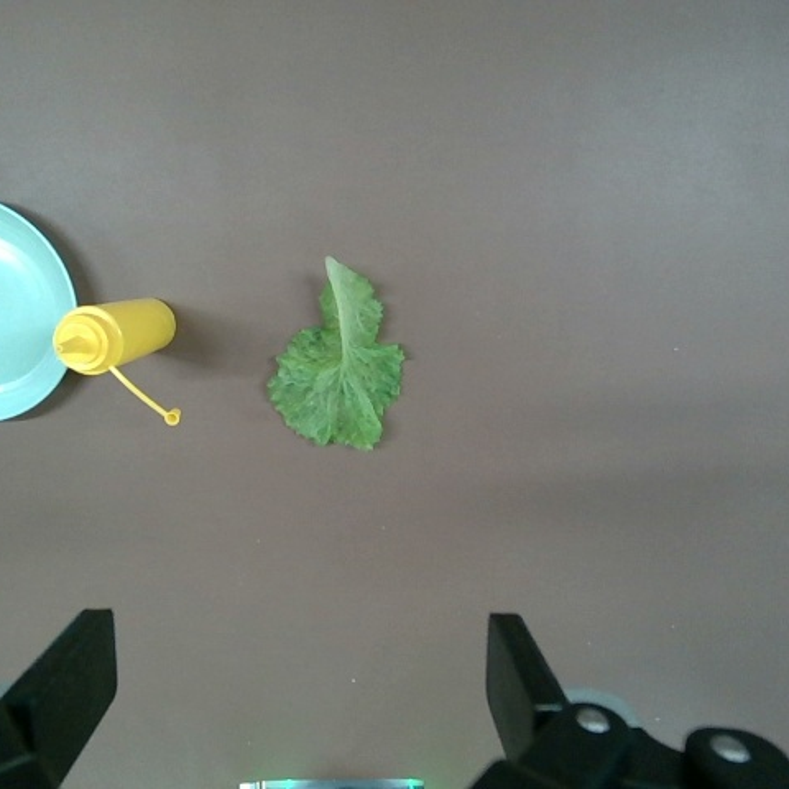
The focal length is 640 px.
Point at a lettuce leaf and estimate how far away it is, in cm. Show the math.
Location: (336, 382)
Endpoints: (309, 437), (377, 300)
Span in pixels = √((377 − 309)² + (437 − 300)²) = 153 px
Physical span ≈ 13.9 cm
Depth = focal length × physical span ÷ span in pixels = 640 × 13.9 ÷ 153 = 58.1 cm
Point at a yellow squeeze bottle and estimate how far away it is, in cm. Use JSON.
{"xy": [99, 337], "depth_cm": 42.7}
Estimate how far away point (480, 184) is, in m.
0.545
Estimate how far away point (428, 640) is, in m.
0.635
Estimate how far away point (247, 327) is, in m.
0.574
